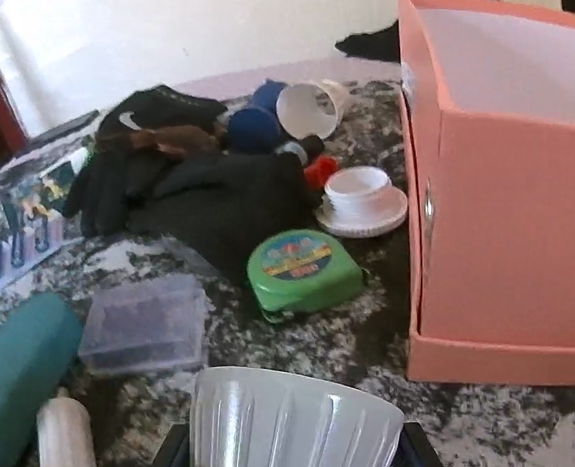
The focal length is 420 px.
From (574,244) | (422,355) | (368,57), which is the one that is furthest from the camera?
(368,57)

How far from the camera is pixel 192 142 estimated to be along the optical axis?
35.9 centimetres

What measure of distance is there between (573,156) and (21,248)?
426mm

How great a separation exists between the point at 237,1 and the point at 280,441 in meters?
0.780

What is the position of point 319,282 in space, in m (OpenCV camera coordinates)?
(0.017, 0.026, 0.223)

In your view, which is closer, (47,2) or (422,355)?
(422,355)

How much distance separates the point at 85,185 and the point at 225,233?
0.176 m

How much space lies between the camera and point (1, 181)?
0.572 metres

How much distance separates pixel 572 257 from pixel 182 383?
0.191 metres

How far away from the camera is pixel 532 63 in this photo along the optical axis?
33.3cm

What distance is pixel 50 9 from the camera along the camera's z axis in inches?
28.51

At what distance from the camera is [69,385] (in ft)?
0.720

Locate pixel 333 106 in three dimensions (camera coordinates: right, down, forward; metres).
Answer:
(0.041, -0.118, 0.378)

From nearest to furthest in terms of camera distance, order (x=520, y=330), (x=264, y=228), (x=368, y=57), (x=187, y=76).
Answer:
(x=520, y=330) < (x=264, y=228) < (x=368, y=57) < (x=187, y=76)

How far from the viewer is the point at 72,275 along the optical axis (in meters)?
0.308

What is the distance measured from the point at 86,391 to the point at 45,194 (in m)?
0.252

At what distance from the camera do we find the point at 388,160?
1.151 ft

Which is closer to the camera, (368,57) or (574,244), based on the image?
(574,244)

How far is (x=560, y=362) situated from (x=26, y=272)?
1.295 feet

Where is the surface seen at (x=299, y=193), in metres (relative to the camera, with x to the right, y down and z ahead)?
(0.008, -0.027, 0.283)

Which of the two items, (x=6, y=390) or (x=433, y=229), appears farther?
(x=6, y=390)

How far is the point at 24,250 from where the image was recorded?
0.353 metres

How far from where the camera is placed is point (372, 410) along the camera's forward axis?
8.8 cm
